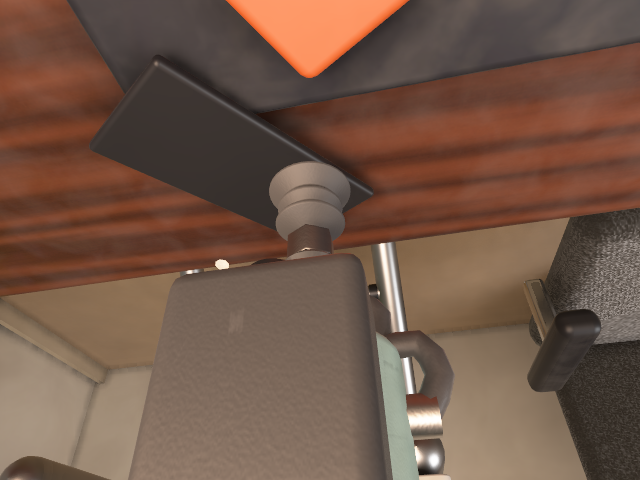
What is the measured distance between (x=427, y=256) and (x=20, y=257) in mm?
1485

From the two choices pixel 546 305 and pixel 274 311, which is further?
pixel 546 305

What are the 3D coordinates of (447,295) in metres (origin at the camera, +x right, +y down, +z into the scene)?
(0.578, 0.252, 1.984)

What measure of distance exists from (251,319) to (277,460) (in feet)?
0.063

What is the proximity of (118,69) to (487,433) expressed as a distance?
2129 millimetres

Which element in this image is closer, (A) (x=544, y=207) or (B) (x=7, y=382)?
(A) (x=544, y=207)

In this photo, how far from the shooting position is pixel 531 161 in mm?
371

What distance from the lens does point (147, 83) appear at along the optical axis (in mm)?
260

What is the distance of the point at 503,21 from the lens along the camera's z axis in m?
0.255

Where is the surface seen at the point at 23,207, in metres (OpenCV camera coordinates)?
(-0.269, -0.029, 0.397)

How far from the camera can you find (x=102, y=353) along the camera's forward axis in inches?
92.84

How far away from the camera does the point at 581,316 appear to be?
28.37 inches

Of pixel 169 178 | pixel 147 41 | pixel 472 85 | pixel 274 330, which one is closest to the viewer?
pixel 274 330

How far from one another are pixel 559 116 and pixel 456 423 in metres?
1.962

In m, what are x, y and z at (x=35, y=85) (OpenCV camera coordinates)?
(-0.197, -0.107, 0.302)

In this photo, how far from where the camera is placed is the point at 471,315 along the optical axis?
7.022ft

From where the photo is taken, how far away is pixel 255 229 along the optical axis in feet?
1.412

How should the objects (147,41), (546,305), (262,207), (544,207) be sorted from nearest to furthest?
(147,41)
(262,207)
(544,207)
(546,305)

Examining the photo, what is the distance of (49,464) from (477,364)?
79.13 inches

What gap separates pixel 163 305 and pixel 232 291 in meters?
2.058

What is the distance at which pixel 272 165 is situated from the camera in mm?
331

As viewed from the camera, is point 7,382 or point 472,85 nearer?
point 472,85

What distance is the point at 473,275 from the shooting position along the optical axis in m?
1.860
